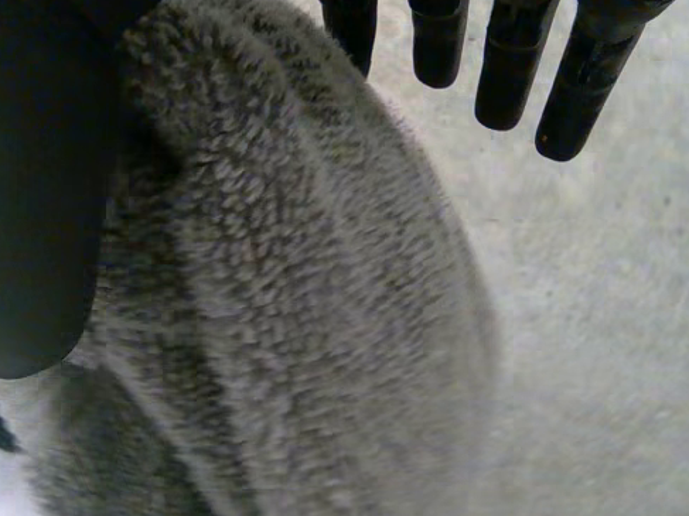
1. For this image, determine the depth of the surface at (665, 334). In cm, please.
66.3 cm
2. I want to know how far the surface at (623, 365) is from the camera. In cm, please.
67.7 cm
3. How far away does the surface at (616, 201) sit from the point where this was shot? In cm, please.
62.3 cm
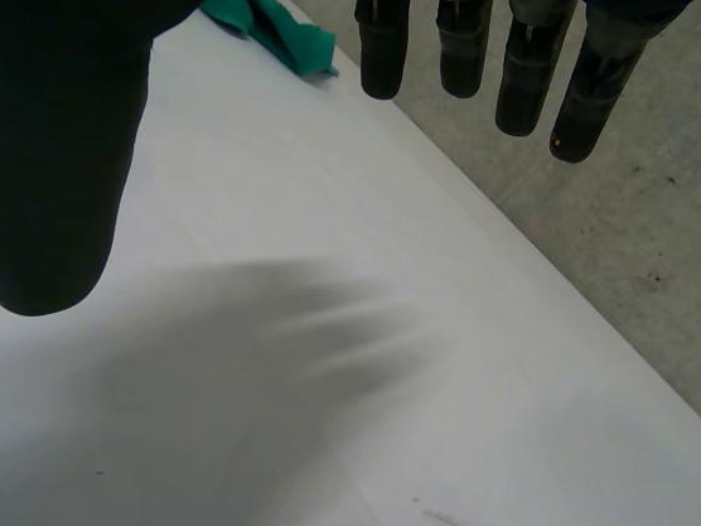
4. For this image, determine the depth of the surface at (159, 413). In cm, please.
15.2 cm
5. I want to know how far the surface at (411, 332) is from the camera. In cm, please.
28.1 cm
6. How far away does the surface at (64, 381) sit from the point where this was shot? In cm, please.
14.1 cm
